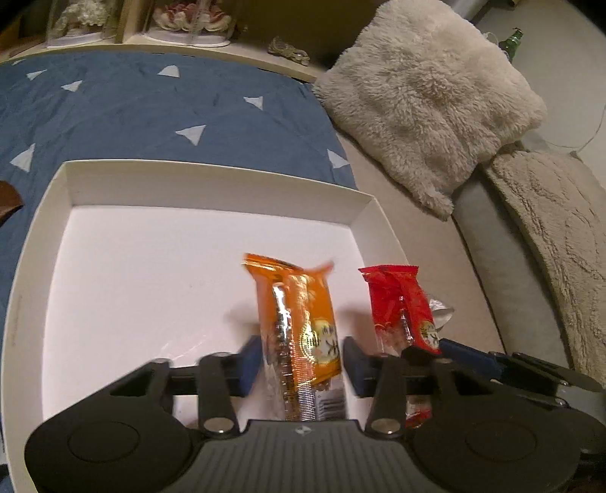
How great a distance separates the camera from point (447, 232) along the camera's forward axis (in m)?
0.49

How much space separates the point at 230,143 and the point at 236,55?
293 millimetres

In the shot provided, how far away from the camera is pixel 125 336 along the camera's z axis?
0.17m

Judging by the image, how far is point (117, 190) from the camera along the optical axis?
0.652ft

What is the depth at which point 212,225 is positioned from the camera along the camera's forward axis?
0.25m

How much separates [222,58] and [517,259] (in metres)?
0.67

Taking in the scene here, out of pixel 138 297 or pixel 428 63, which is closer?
pixel 138 297

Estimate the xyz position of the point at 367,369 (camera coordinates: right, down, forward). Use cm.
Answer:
(2.6, 3.7, 10.6)

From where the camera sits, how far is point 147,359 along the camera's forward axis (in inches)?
6.65

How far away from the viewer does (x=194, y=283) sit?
21.3 centimetres

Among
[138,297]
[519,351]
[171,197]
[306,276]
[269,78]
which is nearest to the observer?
[306,276]

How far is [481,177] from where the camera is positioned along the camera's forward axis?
1.478ft

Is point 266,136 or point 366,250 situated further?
point 266,136

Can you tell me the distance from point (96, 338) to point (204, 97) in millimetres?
340

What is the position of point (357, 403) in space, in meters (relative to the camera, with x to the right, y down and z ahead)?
(0.045, 0.103, 0.210)

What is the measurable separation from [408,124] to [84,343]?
498 mm

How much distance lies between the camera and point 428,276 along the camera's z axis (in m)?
0.39

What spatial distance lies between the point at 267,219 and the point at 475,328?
1.177ft

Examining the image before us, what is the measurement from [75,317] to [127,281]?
0.05 meters

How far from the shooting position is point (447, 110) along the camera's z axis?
0.36 m

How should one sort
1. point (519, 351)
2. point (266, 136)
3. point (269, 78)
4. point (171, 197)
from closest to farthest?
point (171, 197) < point (266, 136) < point (519, 351) < point (269, 78)

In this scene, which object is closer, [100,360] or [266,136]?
[100,360]

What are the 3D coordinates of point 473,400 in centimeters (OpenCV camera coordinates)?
(4.8, 3.5, 6.3)
